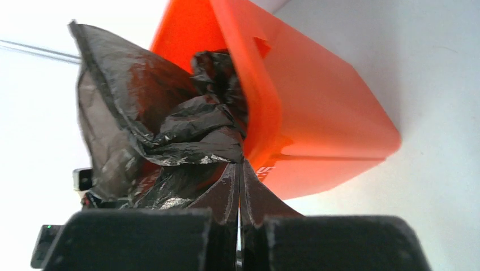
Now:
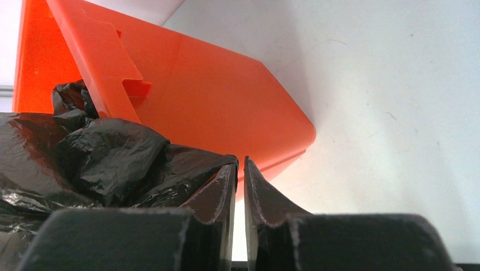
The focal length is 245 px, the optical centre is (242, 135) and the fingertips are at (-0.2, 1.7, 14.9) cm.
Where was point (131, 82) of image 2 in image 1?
[258, 40]
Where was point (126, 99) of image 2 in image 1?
[256, 50]
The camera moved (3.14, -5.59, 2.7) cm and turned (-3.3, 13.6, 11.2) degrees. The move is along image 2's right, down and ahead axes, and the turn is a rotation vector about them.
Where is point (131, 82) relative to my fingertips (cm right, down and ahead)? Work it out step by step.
Match in image 1: (258, 40)
Lens distortion: small
Without the rotation = (258, 40) rotated by (3.3, -13.6, -11.2) degrees = (178, 26)
Parallax in y = 26 - 82 = -56 px
Pixels from centre = 26 - 135 = -109 px
Depth = (focal length · move down - pixels from centre · move ahead) / parallax = (245 · (-5.59) - (-109) · 2.7) / (-56) = (-1369.55 - (-294.3)) / (-56) = -1075.25 / (-56) = 19.2 cm
Right of the camera = (x - centre x) · depth / focal length = (131 - 242) · 19.2 / 245 = -8.7 cm
Down from the camera = (y - centre y) · depth / focal length = (82 - 135) · 19.2 / 245 = -4.2 cm
Offset = (right, down, depth) - fingertips = (-8.7, -4.2, 19.2) - (-0.2, 1.7, 14.9) = (-8.5, -5.9, 4.3) cm
Between the fingers? no
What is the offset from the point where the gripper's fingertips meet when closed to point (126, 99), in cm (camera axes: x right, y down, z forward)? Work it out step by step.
Match in image 1: (256, 50)
Lens distortion: small
Without the rotation = (256, 50) rotated by (3.3, -13.6, -11.2) degrees = (178, 36)
Parallax in y = 36 - 99 = -63 px
Pixels from centre = 36 - 135 = -99 px
Depth = (focal length · move down - pixels from centre · move ahead) / parallax = (245 · (-5.59) - (-99) · 2.7) / (-63) = (-1369.55 - (-267.3)) / (-63) = -1102.25 / (-63) = 17.5 cm
Right of the camera = (x - centre x) · depth / focal length = (126 - 242) · 17.5 / 245 = -8.3 cm
Down from the camera = (y - centre y) · depth / focal length = (99 - 135) · 17.5 / 245 = -2.6 cm
Offset = (right, down, depth) - fingertips = (-8.3, -2.6, 17.5) - (-0.2, 1.7, 14.9) = (-8.1, -4.3, 2.6) cm
Between the fingers? no
